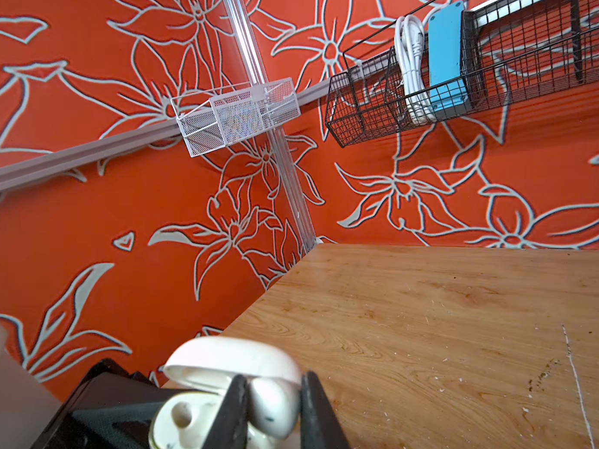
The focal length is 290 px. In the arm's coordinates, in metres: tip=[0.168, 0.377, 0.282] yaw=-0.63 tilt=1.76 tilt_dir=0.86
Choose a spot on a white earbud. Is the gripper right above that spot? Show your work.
White earbud: pixel (274, 395)
Going straight down, the gripper lands at: (271, 388)
Error right in the image ≈ 0.003 m
Error up in the image ≈ -0.008 m
Image right, in the arm's axes = (cos(yaw), sin(yaw)) = (cos(-0.63), sin(-0.63)) = (0.808, -0.589)
Image up, in the arm's axes = (-sin(yaw), cos(yaw)) = (0.589, 0.808)
Move = error right · image right + error up · image up = 0.003 · (0.808, -0.589) + (-0.008) · (0.589, 0.808) = (-0.002, -0.008) m
Target = tip + move = (0.168, 0.377) + (-0.002, -0.008) = (0.166, 0.369) m
Distance to move = √((-0.002)² + (-0.008)²) = 0.008 m
Lined up (within 0.02 m)? 0.008 < 0.02, so yes
